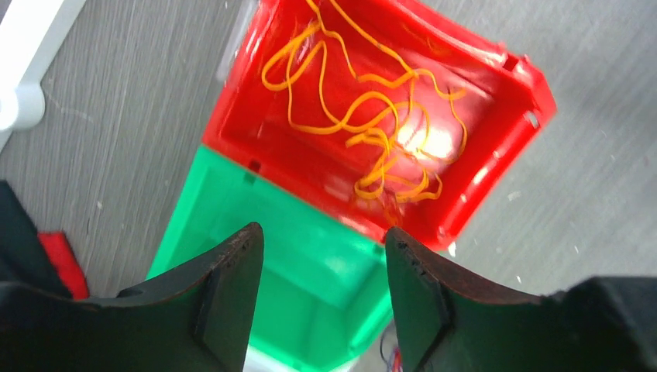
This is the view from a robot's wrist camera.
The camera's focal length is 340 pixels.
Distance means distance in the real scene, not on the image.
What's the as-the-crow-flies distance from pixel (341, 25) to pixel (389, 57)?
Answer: 40 mm.
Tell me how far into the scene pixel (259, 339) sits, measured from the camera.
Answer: 240 mm.
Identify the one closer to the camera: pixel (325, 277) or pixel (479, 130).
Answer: Pixel (479, 130).
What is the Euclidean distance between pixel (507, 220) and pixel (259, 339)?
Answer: 212 mm.
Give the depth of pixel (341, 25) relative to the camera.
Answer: 227 mm.
